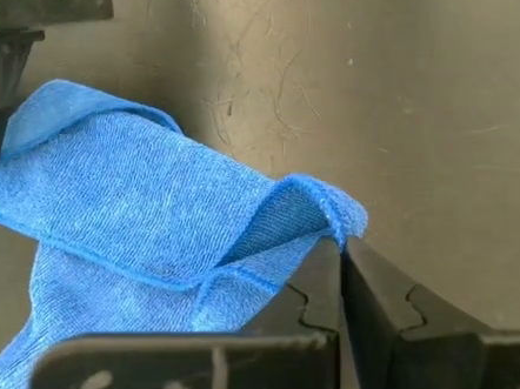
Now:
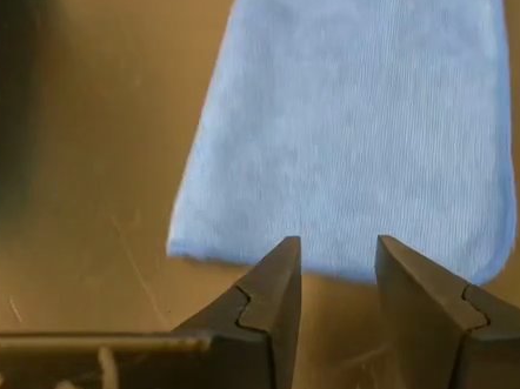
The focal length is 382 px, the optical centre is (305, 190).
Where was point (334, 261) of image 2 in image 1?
hidden
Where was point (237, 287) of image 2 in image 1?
on the gripper
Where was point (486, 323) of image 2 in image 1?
on the gripper
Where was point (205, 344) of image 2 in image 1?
on the gripper
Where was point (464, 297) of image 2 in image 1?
on the gripper
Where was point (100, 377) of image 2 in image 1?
on the gripper
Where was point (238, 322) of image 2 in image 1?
on the gripper
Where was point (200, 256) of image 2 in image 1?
hidden
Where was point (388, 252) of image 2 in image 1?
on the gripper
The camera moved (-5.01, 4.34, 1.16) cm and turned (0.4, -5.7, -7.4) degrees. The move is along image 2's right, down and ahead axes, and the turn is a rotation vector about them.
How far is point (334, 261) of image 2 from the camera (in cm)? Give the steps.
In image 1: hidden, so can't triangulate
Estimated depth ≈ 16.2 cm
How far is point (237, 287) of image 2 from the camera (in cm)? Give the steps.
In image 1: it moves with the camera, so can't triangulate
Estimated depth ≈ 7.3 cm
